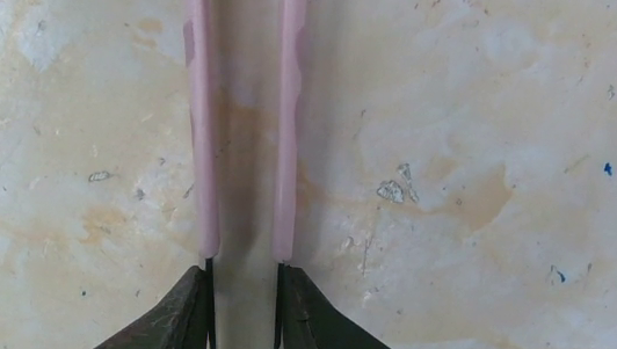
estimated depth of the point at (145, 190) ... 14 cm
depth to the point at (122, 235) ... 15 cm
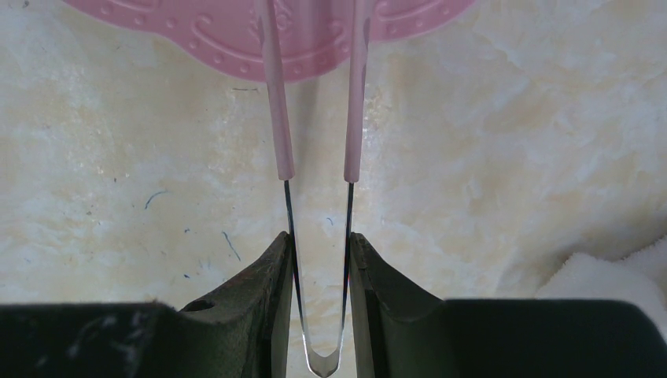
estimated depth of the point at (70, 222) ... 20 cm
depth to the point at (39, 210) ... 20 cm
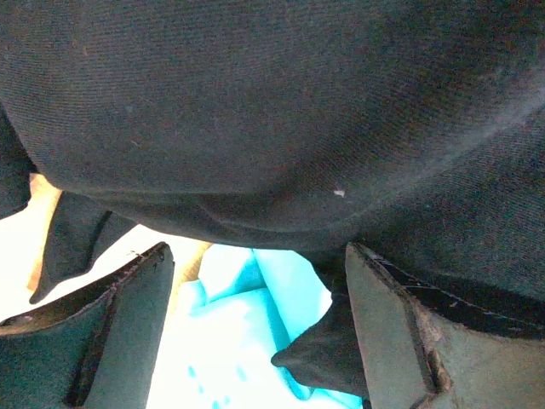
estimated depth of the point at (49, 264) ... 19 cm
depth to the point at (374, 164) ... 9 cm
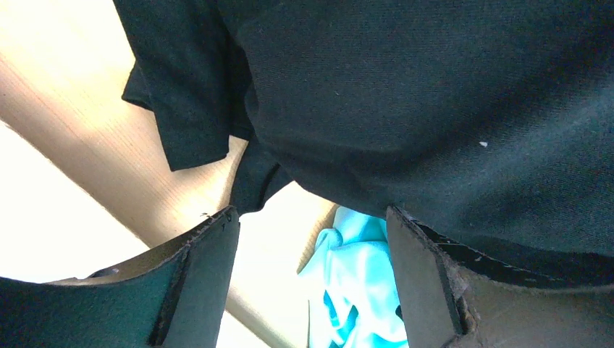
estimated depth of the point at (322, 182) ... 17 cm
depth to the point at (532, 45) ... 8 cm
